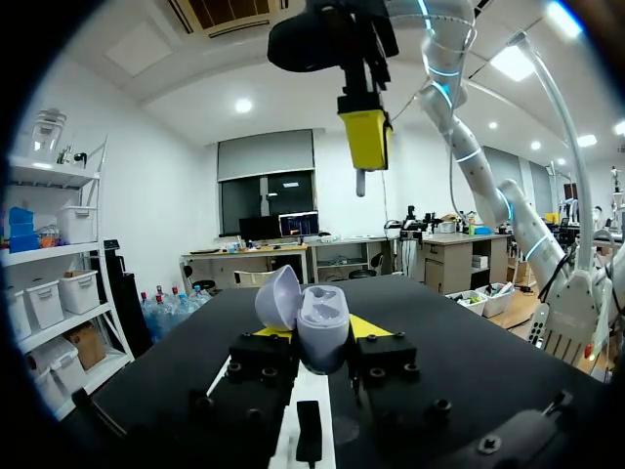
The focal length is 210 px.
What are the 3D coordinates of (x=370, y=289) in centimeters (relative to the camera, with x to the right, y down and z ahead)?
(14.8, 15.5, 60.2)

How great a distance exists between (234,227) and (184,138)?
1.621m

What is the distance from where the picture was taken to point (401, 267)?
2447 millimetres

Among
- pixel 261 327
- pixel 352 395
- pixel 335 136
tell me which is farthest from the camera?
pixel 335 136

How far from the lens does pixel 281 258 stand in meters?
2.433

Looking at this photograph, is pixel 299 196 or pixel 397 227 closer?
pixel 397 227

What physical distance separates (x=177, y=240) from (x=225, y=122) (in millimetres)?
1682

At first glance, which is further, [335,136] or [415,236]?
[335,136]

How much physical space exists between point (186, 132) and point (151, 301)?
2.246 m

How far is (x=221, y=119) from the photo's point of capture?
83.66 inches

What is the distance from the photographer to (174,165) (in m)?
2.076

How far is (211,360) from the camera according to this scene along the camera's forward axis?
265mm

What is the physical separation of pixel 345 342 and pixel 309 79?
2.286m

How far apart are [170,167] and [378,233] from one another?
301.5 cm

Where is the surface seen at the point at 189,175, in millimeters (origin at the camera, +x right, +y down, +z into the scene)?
(-1936, -928, 2467)

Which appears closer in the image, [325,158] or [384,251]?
[384,251]

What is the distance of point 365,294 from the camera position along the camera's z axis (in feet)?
1.846

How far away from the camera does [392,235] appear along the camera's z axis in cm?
247.0

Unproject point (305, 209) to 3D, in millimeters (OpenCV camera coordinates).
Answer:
(-246, -426, 2996)

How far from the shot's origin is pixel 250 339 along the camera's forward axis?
0.080m

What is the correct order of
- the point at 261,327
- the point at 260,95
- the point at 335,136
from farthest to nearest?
1. the point at 335,136
2. the point at 260,95
3. the point at 261,327

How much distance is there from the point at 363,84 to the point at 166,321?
1.945 metres

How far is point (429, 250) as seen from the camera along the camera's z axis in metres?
1.833
